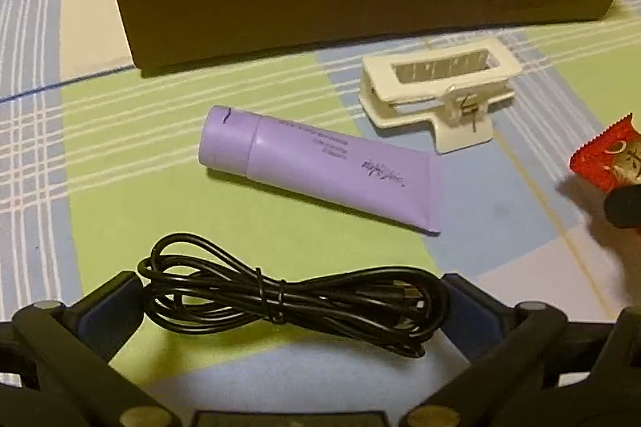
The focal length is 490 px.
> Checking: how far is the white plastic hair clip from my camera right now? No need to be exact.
~9 in
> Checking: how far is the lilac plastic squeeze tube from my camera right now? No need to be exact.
~8 in
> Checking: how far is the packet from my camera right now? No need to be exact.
~7 in
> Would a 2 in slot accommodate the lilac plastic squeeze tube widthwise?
yes
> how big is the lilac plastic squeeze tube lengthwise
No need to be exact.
~4 in
